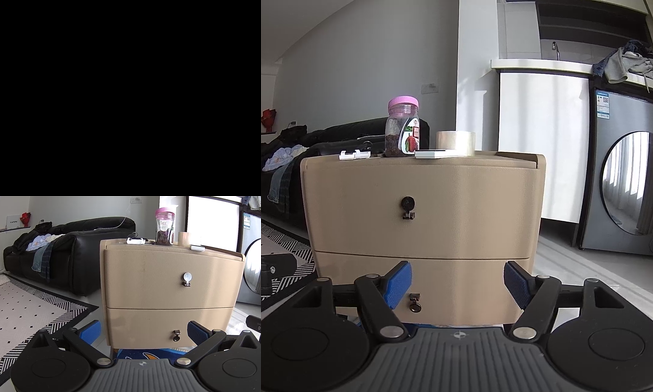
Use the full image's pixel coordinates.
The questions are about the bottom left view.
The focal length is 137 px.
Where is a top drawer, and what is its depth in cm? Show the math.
Location: (173, 277)
Edge pixels: (173, 308), (174, 245)
Apparent size = √((174 - 173)² + (308 - 245)²) = 63 px
Actual size ≈ 16.6 cm
Distance = focal length · actual size / apparent size = 137 · 16.6 / 63 = 36.1 cm
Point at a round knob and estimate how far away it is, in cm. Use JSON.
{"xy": [187, 279], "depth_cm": 33.0}
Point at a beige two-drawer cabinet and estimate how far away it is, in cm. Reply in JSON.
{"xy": [171, 292], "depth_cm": 34.7}
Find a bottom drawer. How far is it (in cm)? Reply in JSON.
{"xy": [164, 327], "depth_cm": 38.6}
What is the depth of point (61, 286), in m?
0.971
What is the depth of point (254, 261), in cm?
84.4
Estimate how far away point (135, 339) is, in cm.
39.9
